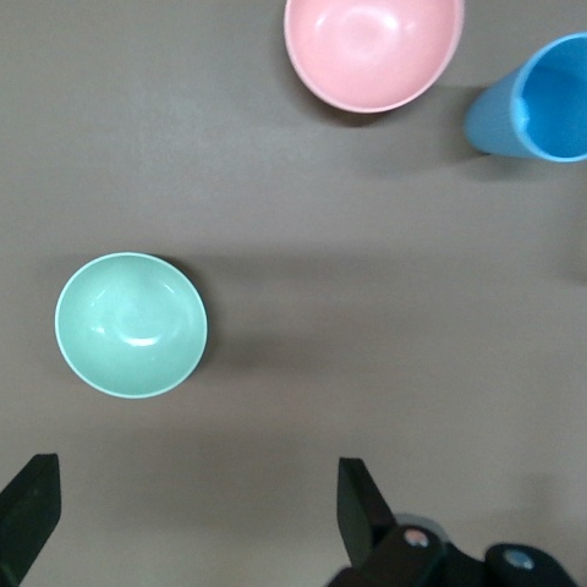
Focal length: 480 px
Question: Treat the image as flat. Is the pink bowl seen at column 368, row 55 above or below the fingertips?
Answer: In the image, the pink bowl seen at column 368, row 55 is above the fingertips.

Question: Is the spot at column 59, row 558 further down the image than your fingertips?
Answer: Yes.

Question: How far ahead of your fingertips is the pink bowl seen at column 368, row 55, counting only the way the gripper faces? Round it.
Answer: Still 27 cm.

